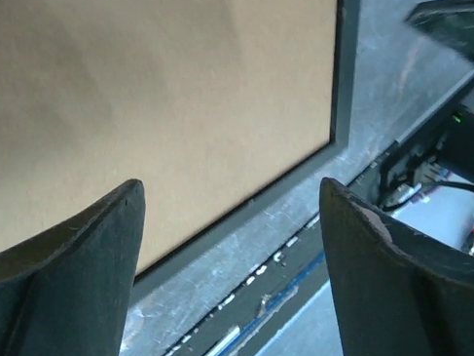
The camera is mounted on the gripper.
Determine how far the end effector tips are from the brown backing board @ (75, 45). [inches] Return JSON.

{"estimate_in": 2.9}

